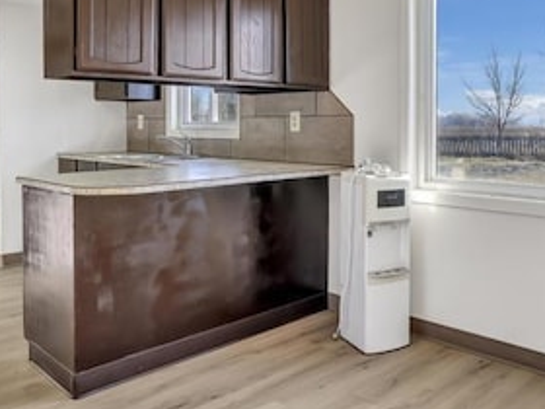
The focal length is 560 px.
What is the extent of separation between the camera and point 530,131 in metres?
2.69

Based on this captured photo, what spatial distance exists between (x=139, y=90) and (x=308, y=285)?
2.23m

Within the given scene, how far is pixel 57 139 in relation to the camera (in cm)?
549

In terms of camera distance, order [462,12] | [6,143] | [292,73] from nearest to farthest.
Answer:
[462,12]
[292,73]
[6,143]

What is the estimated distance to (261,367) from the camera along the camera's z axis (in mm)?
2944

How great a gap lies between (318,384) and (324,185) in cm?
133

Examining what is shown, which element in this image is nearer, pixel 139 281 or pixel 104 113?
pixel 139 281

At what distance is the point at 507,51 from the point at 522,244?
1003 millimetres

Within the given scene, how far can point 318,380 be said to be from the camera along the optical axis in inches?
108

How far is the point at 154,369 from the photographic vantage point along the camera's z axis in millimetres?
2981

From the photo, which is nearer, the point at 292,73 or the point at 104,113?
the point at 292,73

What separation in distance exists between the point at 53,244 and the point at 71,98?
3.00 metres

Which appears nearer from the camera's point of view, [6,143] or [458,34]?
[458,34]

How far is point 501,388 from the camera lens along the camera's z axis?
2.55m

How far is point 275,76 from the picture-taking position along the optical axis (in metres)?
3.38

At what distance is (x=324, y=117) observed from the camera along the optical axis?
3613 mm

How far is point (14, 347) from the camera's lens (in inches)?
133

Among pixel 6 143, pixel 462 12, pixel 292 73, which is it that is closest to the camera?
pixel 462 12

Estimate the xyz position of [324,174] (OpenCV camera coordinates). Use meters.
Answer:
(0.32, -0.19, 3.40)

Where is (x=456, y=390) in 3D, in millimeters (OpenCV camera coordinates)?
(843, 834, 2563)

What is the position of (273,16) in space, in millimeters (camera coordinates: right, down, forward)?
(13, -1133, 3317)

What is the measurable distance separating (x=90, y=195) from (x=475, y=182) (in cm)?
190

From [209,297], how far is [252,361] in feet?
1.37
